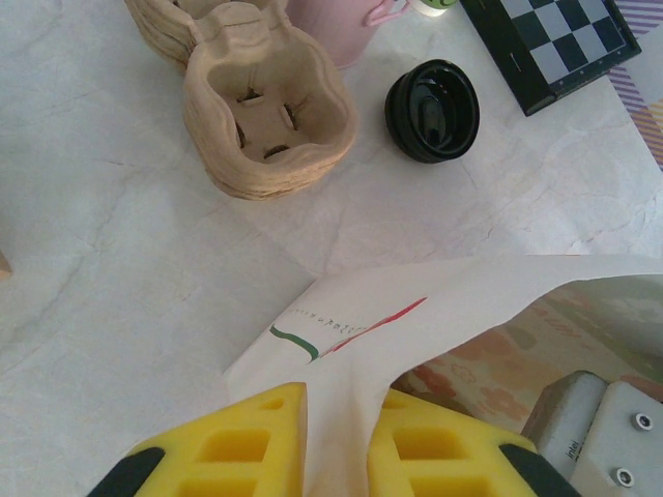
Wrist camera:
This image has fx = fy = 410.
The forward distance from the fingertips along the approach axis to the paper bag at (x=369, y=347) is 0.013 m.
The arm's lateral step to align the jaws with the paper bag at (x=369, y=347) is 0.010 m to the right.
